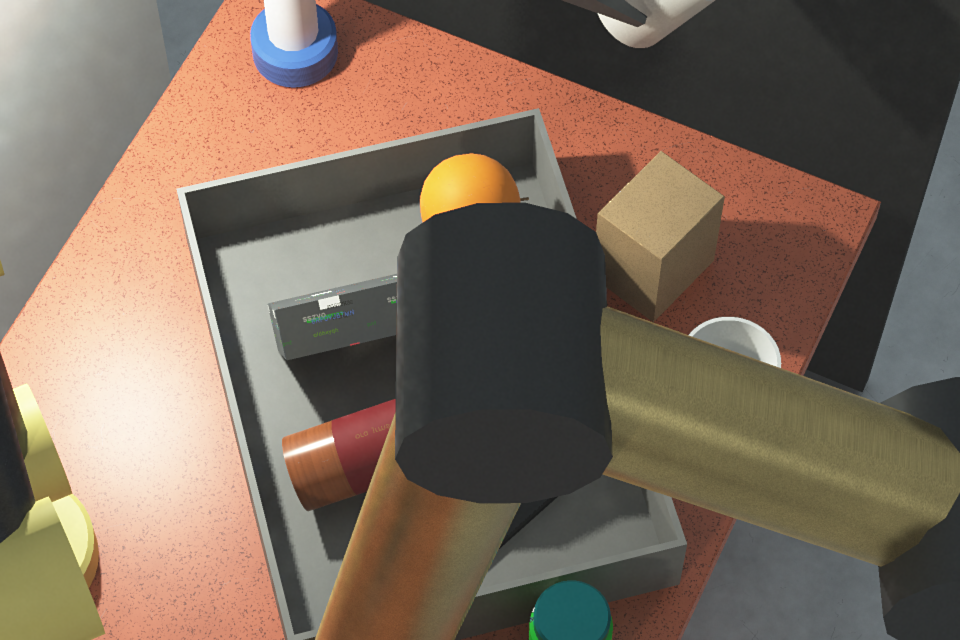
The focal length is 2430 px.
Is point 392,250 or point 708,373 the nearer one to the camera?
point 708,373

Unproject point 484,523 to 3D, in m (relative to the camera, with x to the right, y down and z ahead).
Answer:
(0.002, 0.105, 1.257)

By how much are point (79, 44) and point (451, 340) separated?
1129mm

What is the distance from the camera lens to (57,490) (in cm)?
169.4

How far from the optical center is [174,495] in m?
1.883

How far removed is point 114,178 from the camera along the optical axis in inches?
79.75

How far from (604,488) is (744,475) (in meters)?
0.705

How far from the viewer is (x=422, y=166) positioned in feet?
6.529

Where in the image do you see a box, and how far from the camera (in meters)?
(659, 235), 1.884 meters

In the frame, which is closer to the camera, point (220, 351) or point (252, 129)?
point (220, 351)

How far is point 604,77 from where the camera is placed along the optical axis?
7.881 ft

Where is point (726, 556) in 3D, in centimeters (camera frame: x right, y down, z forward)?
(26.2, 25.2, 258.2)

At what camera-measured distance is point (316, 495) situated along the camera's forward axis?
72.15 inches

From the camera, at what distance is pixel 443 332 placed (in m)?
1.134

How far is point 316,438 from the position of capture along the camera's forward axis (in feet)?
6.015

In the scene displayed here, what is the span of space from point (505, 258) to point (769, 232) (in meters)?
0.888

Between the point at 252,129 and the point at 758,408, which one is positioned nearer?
the point at 758,408

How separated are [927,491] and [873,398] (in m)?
1.483
